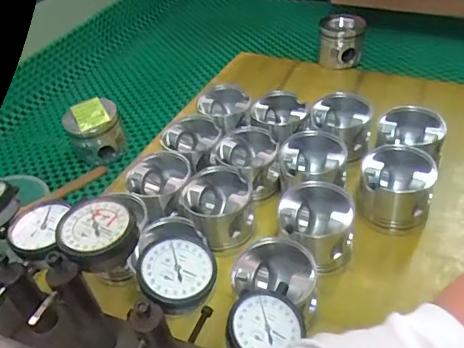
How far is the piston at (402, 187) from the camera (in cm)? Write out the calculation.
Opposite edges: (397, 145), (397, 231)
True span ≈ 10.8 cm
Span in the image = 231 - 145 = 86 px
Focal length ≈ 480 px
Distance from the camera = focal length · true span / span in the image = 480 · 10.8 / 86 = 60.3 cm
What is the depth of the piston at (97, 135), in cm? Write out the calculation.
Opposite edges: (84, 101), (107, 164)
True span ≈ 11.2 cm
Span in the image = √((107 - 84)² + (164 - 101)²) = 67 px
Distance from the camera = focal length · true span / span in the image = 480 · 11.2 / 67 = 80.2 cm
